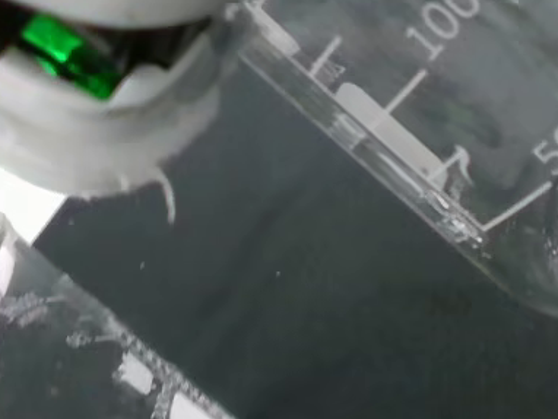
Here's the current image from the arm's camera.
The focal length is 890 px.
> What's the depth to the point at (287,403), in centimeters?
25.9 centimeters
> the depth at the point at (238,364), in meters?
0.291 meters
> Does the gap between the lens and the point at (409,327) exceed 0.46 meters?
No
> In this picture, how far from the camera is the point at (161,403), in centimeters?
21.5 centimeters
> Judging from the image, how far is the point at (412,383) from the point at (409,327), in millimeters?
21 millimeters
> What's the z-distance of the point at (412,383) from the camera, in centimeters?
22.9 centimeters
